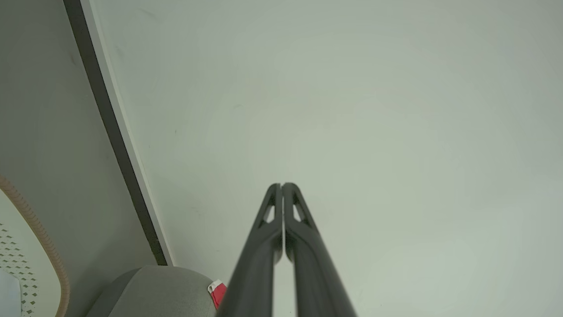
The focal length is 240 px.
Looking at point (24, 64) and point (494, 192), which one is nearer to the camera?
point (24, 64)

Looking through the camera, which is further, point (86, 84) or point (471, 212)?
point (471, 212)

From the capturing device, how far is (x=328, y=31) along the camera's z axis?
549 millimetres

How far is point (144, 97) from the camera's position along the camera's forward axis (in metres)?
0.623

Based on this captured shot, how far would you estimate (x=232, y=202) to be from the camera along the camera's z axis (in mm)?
780

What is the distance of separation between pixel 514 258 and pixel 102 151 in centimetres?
146.1

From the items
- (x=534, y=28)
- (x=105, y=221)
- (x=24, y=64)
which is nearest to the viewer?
(x=24, y=64)

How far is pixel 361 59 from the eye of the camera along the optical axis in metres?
0.575

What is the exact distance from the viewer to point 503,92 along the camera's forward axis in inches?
23.63

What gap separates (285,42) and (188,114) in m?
0.308

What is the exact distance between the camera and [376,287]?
97.3 cm

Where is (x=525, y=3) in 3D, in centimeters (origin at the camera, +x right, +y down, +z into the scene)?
(53.3, -34.1, 51.0)

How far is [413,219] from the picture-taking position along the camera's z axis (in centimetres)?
79.6

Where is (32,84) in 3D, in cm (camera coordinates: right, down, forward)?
(-49.6, -15.0, 45.4)

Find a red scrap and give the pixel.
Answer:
(218,294)

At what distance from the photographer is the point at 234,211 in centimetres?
79.8

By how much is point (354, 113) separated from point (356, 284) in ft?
2.396

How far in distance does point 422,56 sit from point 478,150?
0.330 meters
